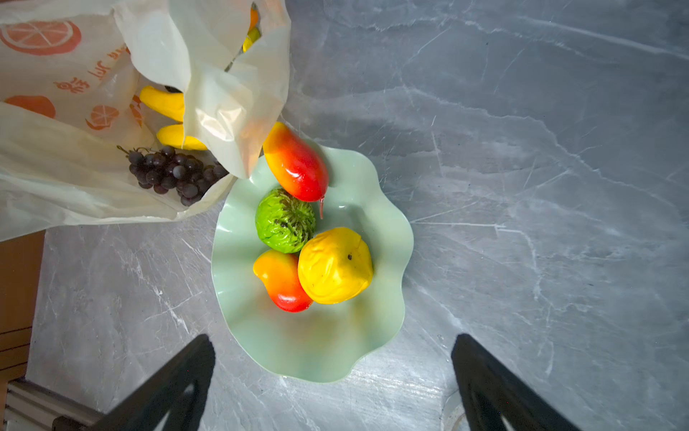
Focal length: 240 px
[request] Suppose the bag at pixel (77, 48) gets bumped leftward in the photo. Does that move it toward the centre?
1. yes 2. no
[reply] 2
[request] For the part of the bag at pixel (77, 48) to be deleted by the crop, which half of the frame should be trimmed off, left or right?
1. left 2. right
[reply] 1
